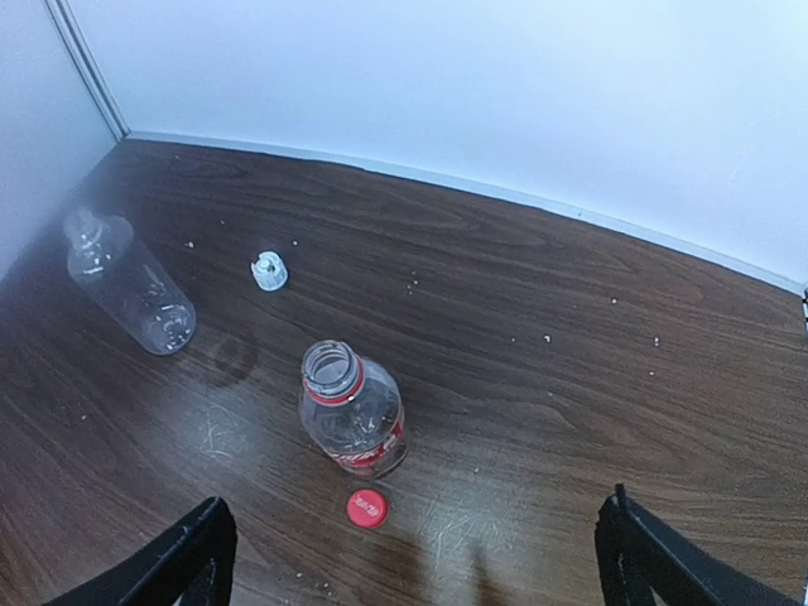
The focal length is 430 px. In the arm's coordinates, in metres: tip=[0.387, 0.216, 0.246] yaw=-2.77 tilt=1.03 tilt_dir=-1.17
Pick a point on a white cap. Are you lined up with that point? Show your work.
White cap: pixel (270, 274)
Going straight down, the gripper lands at: (437, 554)
Error right in the image ~ -0.153 m
Error up in the image ~ 0.251 m
Image right, in the arm's axes = (cos(yaw), sin(yaw)) = (cos(-2.77), sin(-2.77)) = (-0.932, -0.363)
Image up, in the arm's axes = (-sin(yaw), cos(yaw)) = (0.363, -0.932)
Move = error right * image right + error up * image up = -0.153 * (-0.932, -0.363) + 0.251 * (0.363, -0.932) = (0.234, -0.178) m
Target = tip + move = (0.387, 0.216) + (0.234, -0.178) = (0.621, 0.038) m
Distance to move = sqrt(0.234**2 + (-0.178)**2) = 0.294 m
Lined up (within 0.02 m)? 0.294 >= 0.02, so no
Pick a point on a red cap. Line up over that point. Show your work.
Red cap: pixel (366, 504)
Going straight down, the gripper lands at: (437, 554)
Error right in the image ~ -0.051 m
Error up in the image ~ 0.038 m
Image right, in the arm's axes = (cos(yaw), sin(yaw)) = (cos(-2.77), sin(-2.77)) = (-0.932, -0.363)
Image up, in the arm's axes = (-sin(yaw), cos(yaw)) = (0.363, -0.932)
Move = error right * image right + error up * image up = -0.051 * (-0.932, -0.363) + 0.038 * (0.363, -0.932) = (0.061, -0.017) m
Target = tip + move = (0.387, 0.216) + (0.061, -0.017) = (0.448, 0.199) m
Distance to move = sqrt(0.061**2 + (-0.017)**2) = 0.063 m
Lined up already (within 0.02 m)? 0.063 >= 0.02, so no
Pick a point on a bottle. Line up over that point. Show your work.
Bottle: pixel (110, 264)
Going straight down, the gripper lands at: (437, 554)
Error right in the image ~ -0.242 m
Error up in the image ~ 0.178 m
Image right, in the arm's axes = (cos(yaw), sin(yaw)) = (cos(-2.77), sin(-2.77)) = (-0.932, -0.363)
Image up, in the arm's axes = (-sin(yaw), cos(yaw)) = (0.363, -0.932)
Move = error right * image right + error up * image up = -0.242 * (-0.932, -0.363) + 0.178 * (0.363, -0.932) = (0.290, -0.078) m
Target = tip + move = (0.387, 0.216) + (0.290, -0.078) = (0.677, 0.138) m
Distance to move = sqrt(0.290**2 + (-0.078)**2) = 0.300 m
Lined up already (within 0.02 m)? 0.300 >= 0.02, so no
